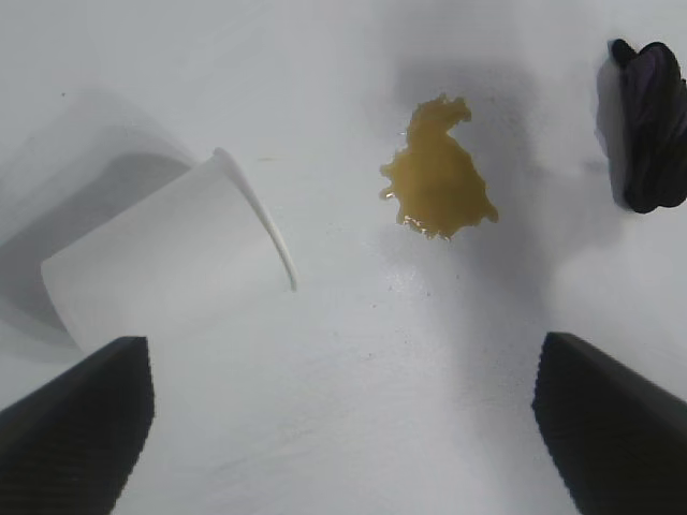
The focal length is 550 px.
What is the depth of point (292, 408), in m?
0.269
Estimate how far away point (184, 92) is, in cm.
24.8
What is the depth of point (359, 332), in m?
0.286
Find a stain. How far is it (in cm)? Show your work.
Location: (437, 187)
Endpoints: (414, 112), (448, 238)
Span in the image = sqrt((448 - 414)**2 + (238 - 112)**2) = 131 px
Real span ~ 7.2 cm
Distance from the camera = focal length * real span / span in the image = 550 * 7.2 / 131 = 30.2 cm
